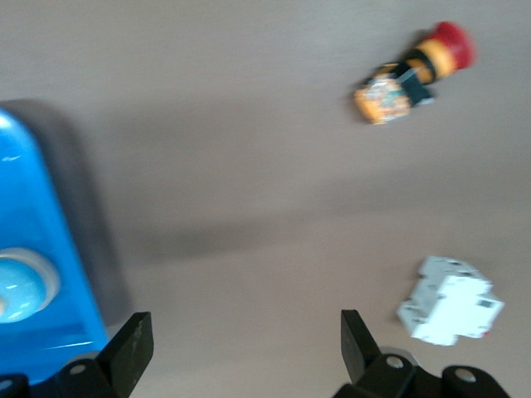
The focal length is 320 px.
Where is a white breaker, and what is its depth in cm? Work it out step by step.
Position in the image: (450, 300)
Endpoints: (431, 343), (472, 266)
Size in pixels = sqrt((472 - 431)^2 + (343 - 266)^2) = 87 px
Physical size ≈ 8.4 cm
Distance from the camera = focal length * physical size / size in pixels = 320 * 8.4 / 87 = 30.9 cm
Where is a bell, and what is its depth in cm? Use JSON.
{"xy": [20, 286], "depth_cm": 26.4}
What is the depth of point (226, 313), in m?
0.323
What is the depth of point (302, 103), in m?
0.256
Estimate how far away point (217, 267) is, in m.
0.304
